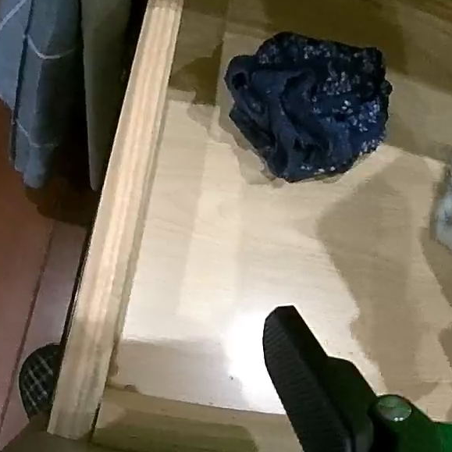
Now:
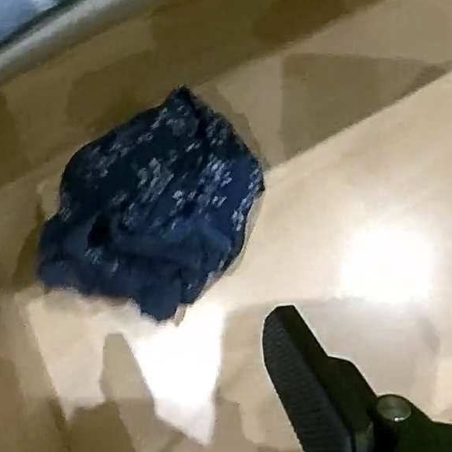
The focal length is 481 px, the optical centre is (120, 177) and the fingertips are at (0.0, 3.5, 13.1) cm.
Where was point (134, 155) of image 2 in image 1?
[331, 60]
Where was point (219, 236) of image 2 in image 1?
[347, 148]
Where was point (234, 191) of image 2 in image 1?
[372, 130]
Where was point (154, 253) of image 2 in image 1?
[311, 126]
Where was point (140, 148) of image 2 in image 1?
[337, 60]
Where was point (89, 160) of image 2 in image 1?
[297, 41]
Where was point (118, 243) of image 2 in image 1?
[289, 102]
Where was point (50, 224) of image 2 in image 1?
[248, 57]
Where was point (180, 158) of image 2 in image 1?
[360, 84]
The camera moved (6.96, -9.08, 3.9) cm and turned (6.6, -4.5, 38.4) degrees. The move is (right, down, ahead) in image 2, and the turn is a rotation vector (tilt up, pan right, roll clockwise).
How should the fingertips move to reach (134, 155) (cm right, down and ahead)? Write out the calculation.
In image 1: (331, 60)
Lens distortion: too large to triangulate
Estimated depth ~ 19.6 cm
Right of the camera = (x - centre x) * depth / focal length = (134 - 120) * 19.6 / 481 = 0.6 cm
Down from the camera = (y - centre y) * depth / focal length = (155 - 177) * 19.6 / 481 = -0.9 cm
Offset = (right, down, depth) - fingertips = (0.6, -0.9, 19.6) - (0.0, 3.5, 13.1) = (0.6, -4.4, 6.5) cm
Between the fingers? no
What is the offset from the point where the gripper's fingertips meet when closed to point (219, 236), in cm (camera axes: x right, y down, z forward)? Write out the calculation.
In image 1: (347, 148)
Lens distortion: too large to triangulate
Estimated depth ~ 18.8 cm
Right of the camera ~ 4.0 cm
Down from the camera ~ 2.4 cm
Offset = (right, down, depth) - fingertips = (4.0, 2.4, 18.8) - (0.0, 3.5, 13.1) = (4.0, -1.1, 5.7) cm
Between the fingers? no
